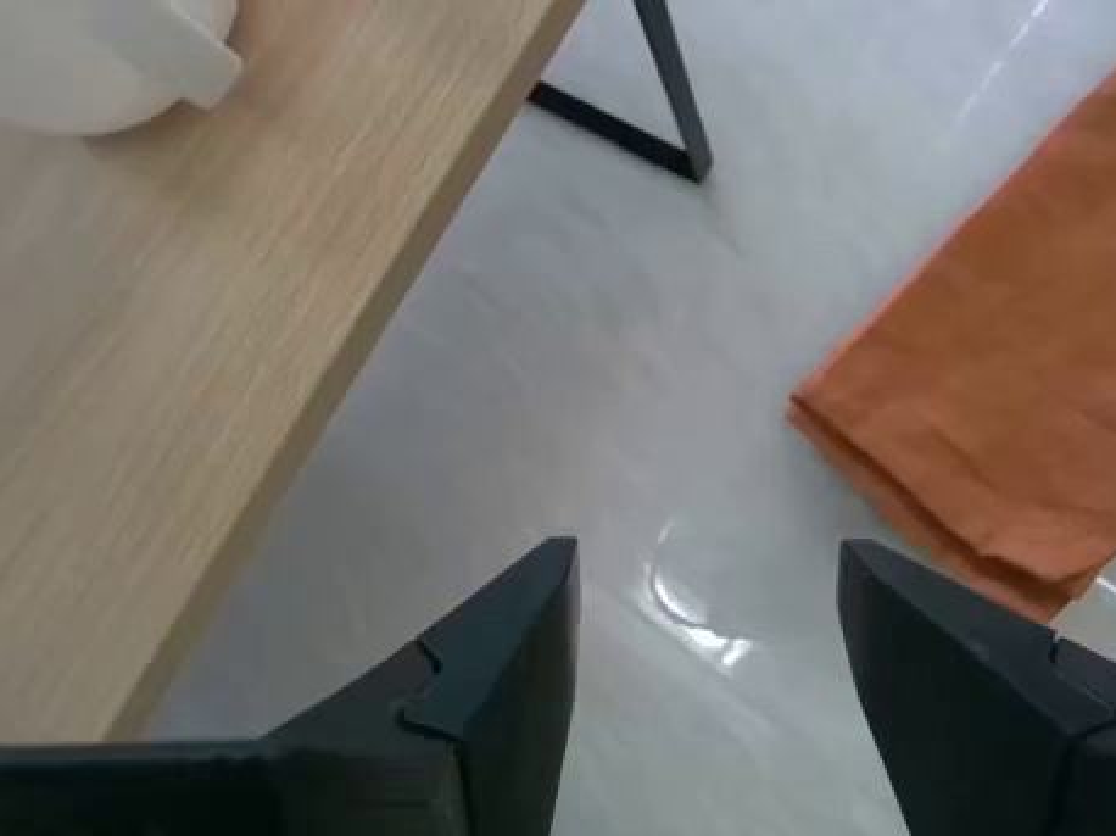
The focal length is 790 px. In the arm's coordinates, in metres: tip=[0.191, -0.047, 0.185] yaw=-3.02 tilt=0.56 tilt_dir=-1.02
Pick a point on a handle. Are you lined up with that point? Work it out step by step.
Handle: at (174, 64)
Going straight down, the gripper lands at: (813, 559)
Error right in the image ~ -0.108 m
Error up in the image ~ 0.096 m
Image right, in the arm's axes = (cos(yaw), sin(yaw)) = (cos(-3.02), sin(-3.02)) = (-0.993, -0.121)
Image up, in the arm's axes = (-sin(yaw), cos(yaw)) = (0.121, -0.993)
Move = error right * image right + error up * image up = -0.108 * (-0.993, -0.121) + 0.096 * (0.121, -0.993) = (0.119, -0.082) m
New position = tip + move = (0.191, -0.047) + (0.119, -0.082) = (0.310, -0.129) m
Length of the move = sqrt(0.119**2 + (-0.082)**2) = 0.145 m
Lined up (within 0.02 m)? 0.145 >= 0.02, so no
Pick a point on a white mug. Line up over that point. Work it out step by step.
White mug: at (69, 64)
Going straight down, the gripper lands at: (813, 559)
Error right in the image ~ -0.145 m
Error up in the image ~ 0.106 m
Image right, in the arm's axes = (cos(yaw), sin(yaw)) = (cos(-3.02), sin(-3.02)) = (-0.993, -0.121)
Image up, in the arm's axes = (-sin(yaw), cos(yaw)) = (0.121, -0.993)
Move = error right * image right + error up * image up = -0.145 * (-0.993, -0.121) + 0.106 * (0.121, -0.993) = (0.157, -0.088) m
New position = tip + move = (0.191, -0.047) + (0.157, -0.088) = (0.348, -0.135) m
Length of the move = sqrt(0.157**2 + (-0.088)**2) = 0.180 m
Already lined up (within 0.02 m)? 0.180 >= 0.02, so no
